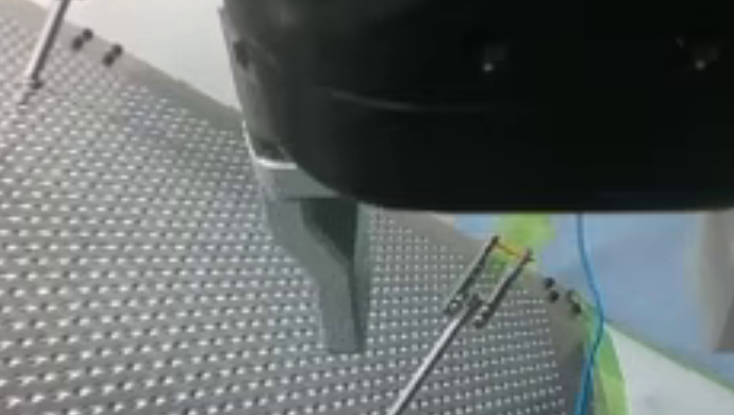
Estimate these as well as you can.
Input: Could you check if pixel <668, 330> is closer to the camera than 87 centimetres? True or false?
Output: False
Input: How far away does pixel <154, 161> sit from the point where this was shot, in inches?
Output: It's about 32.5 inches away.
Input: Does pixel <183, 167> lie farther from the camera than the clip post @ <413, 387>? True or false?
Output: True
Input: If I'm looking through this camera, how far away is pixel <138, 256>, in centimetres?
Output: I'd say 69.6 centimetres.
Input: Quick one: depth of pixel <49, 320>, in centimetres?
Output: Close to 59.4 centimetres.
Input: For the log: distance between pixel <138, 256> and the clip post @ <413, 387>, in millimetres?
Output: I get 214 millimetres.
